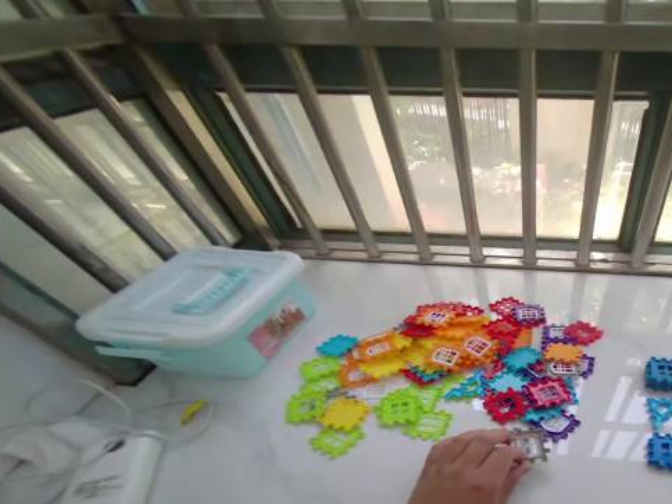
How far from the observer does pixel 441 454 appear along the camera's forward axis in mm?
386

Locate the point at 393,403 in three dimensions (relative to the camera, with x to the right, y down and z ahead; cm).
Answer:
(5.2, 24.5, 53.9)

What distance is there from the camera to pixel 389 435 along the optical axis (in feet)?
1.636

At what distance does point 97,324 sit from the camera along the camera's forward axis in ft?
2.201

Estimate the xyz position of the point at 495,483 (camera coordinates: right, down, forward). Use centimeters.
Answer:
(12.2, 27.3, 33.3)

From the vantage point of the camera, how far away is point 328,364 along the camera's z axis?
660 mm

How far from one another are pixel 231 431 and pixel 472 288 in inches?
20.13

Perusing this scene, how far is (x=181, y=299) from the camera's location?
70.9cm

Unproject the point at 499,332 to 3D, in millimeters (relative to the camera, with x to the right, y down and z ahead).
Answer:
(215, 139, 602)

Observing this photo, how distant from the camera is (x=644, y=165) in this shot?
2.071 ft

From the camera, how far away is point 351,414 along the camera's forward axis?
0.547 metres

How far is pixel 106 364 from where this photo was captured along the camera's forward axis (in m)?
0.751

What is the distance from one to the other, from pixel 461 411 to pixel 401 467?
0.112 metres

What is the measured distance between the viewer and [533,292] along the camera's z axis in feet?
2.650
